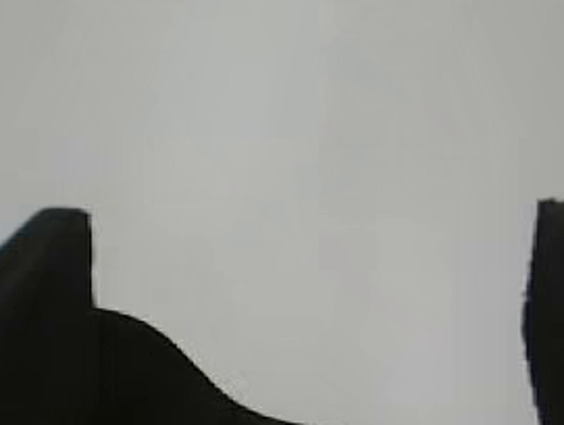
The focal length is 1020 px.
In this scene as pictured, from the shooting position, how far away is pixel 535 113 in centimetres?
37.4

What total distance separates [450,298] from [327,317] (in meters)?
0.047

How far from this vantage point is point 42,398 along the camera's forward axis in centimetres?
10.7

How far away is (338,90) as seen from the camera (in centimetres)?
38.3

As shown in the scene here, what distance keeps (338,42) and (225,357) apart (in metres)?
0.128

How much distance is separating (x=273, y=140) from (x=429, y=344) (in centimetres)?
9.6

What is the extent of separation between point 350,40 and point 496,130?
0.064 m

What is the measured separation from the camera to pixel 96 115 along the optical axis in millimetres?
396

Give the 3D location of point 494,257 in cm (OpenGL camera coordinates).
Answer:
(7.9, -1.7, -38.4)

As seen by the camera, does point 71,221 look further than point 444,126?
No

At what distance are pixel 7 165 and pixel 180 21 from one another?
0.088m

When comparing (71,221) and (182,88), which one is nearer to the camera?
(71,221)

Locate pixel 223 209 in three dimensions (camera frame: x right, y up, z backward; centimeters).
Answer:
(-2.2, 0.1, -39.5)

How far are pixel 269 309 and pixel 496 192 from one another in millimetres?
97

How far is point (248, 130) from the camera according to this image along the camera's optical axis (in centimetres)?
38.9

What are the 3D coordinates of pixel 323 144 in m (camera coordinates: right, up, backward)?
(0.016, 0.025, -0.386)

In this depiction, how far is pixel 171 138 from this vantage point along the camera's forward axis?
394mm

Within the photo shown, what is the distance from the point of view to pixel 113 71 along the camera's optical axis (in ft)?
1.289

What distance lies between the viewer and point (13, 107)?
40.1 centimetres

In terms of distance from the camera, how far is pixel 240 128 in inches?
15.34
